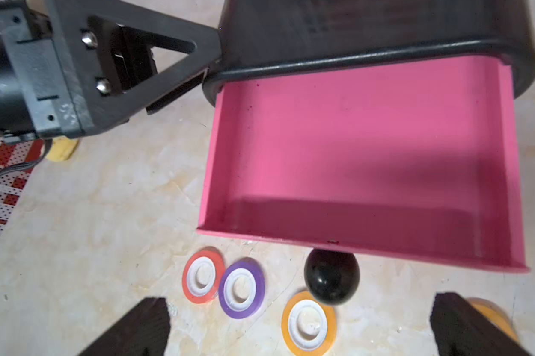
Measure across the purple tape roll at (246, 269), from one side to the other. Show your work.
Real size ≈ 5.5 cm
Opposite edges: (218, 288), (265, 288)
Apparent size = 265 − 218 = 47 px
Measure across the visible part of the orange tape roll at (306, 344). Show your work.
Real size ≈ 5.5 cm
Opposite edges: (283, 312), (333, 343)
Apparent size = √((333 − 283)² + (343 − 312)²) = 59 px
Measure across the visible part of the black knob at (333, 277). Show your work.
Real size ≈ 3.0 cm
Opposite edges: (304, 274), (358, 281)
Apparent size = √((358 − 304)² + (281 − 274)²) = 54 px
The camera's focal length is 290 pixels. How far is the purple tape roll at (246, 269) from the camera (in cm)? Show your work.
Distance from the camera = focal length × real size ÷ apparent size = 290 × 5.5 ÷ 47 = 33.9 cm
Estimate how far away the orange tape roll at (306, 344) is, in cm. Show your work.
Distance from the camera = focal length × real size ÷ apparent size = 290 × 5.5 ÷ 59 = 27.0 cm
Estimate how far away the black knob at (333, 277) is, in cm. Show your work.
Distance from the camera = focal length × real size ÷ apparent size = 290 × 3.0 ÷ 54 = 16.1 cm
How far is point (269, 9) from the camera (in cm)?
19.0
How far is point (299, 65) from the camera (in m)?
0.166
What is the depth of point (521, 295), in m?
0.238
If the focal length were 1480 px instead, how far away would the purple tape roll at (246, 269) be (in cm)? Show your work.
Distance from the camera = focal length × real size ÷ apparent size = 1480 × 5.5 ÷ 47 = 173.2 cm
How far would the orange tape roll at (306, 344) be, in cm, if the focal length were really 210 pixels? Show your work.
Distance from the camera = focal length × real size ÷ apparent size = 210 × 5.5 ÷ 59 = 19.6 cm
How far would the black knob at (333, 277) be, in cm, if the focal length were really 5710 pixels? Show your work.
Distance from the camera = focal length × real size ÷ apparent size = 5710 × 3.0 ÷ 54 = 317.2 cm
